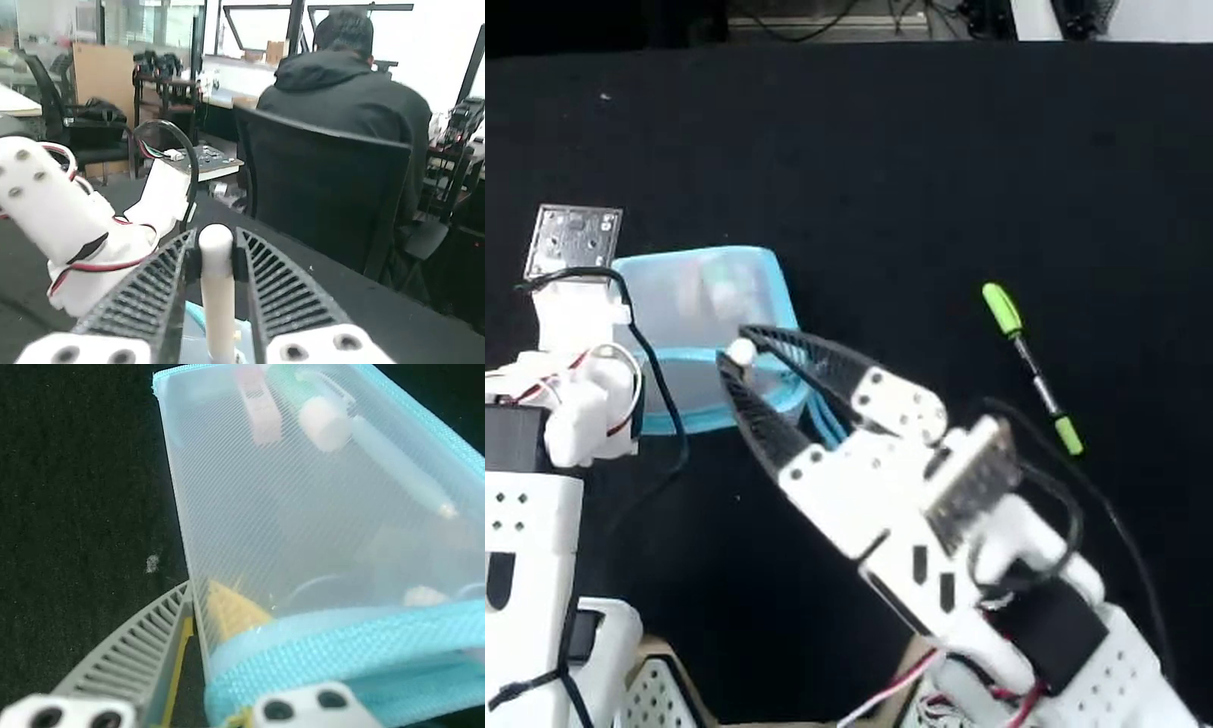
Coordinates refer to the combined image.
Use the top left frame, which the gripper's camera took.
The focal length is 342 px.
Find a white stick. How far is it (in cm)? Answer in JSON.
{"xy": [216, 288], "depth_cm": 12.5}
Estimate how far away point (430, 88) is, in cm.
205.1
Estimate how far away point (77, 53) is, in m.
2.048
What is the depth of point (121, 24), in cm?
277.3
